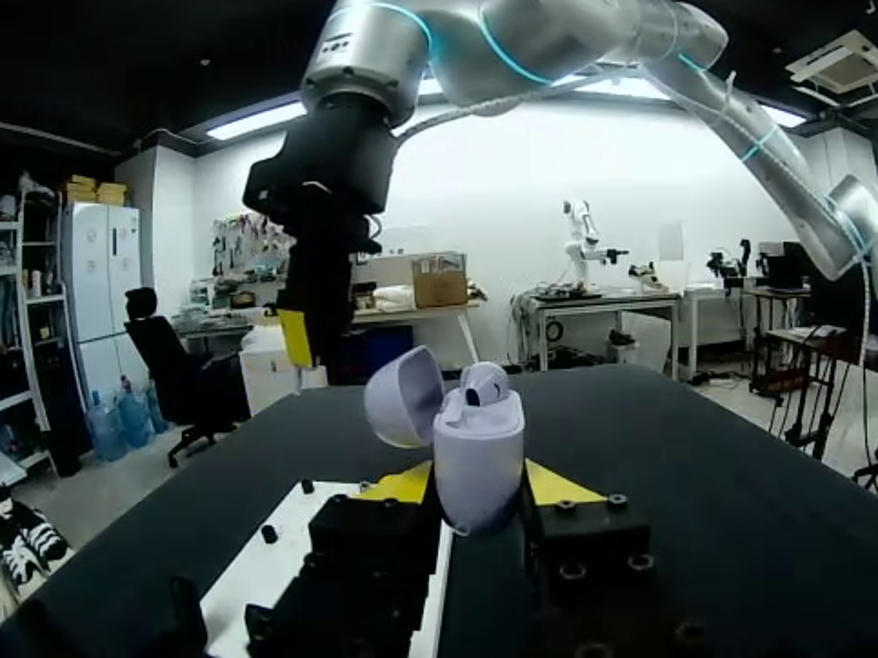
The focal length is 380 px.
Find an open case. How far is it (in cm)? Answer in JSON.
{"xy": [480, 448], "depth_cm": 9.5}
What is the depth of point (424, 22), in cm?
23.7
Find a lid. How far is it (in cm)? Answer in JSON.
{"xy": [400, 397], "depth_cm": 11.0}
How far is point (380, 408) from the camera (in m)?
0.11
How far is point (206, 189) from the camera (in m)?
3.00
